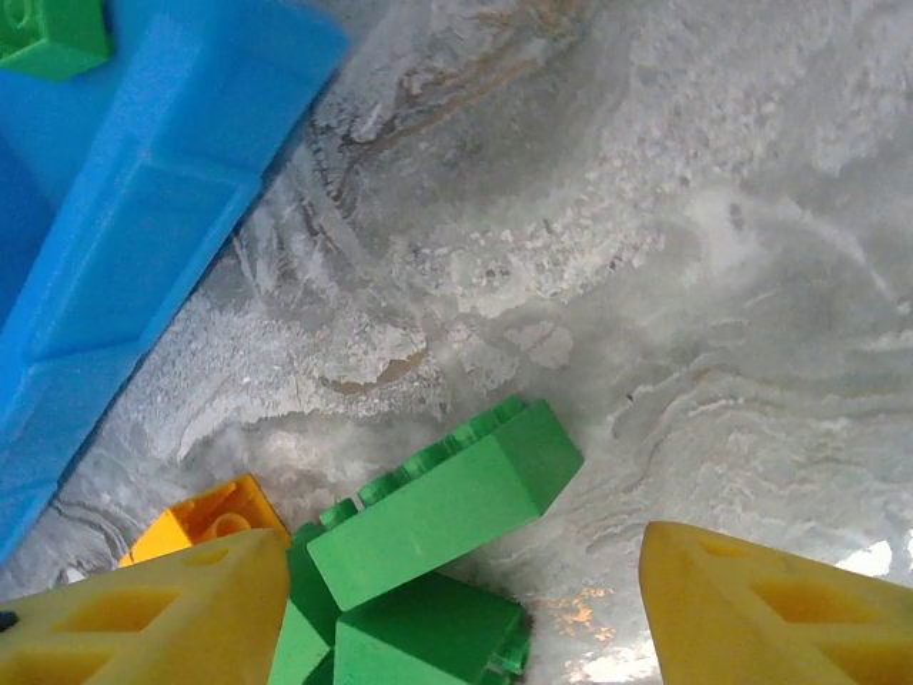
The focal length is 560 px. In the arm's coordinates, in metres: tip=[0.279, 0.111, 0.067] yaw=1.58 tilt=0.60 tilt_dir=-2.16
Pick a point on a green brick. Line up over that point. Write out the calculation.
Green brick: pixel (492, 477)
Where the gripper would land: (512, 511)
Gap right in the image ≈ -0.005 m
Gap up in the image ≈ 0.006 m
Image right, in the arm's axes = (cos(yaw), sin(yaw)) = (cos(1.58), sin(1.58)) = (-0.009, 1.000)
Image up, in the arm's axes = (-sin(yaw), cos(yaw)) = (-1.000, -0.009)
Move = gap right × image right + gap up × image up = -0.005 × (-0.009, 1.000) + 0.006 × (-1.000, -0.009) = (-0.006, -0.005) m
New position = tip + move = (0.279, 0.111) + (-0.006, -0.005) = (0.273, 0.106) m
Distance to move = √((-0.006)² + (-0.005)²) = 0.008 m
Lined up to begin with (within 0.02 m)? 0.008 < 0.02, so yes
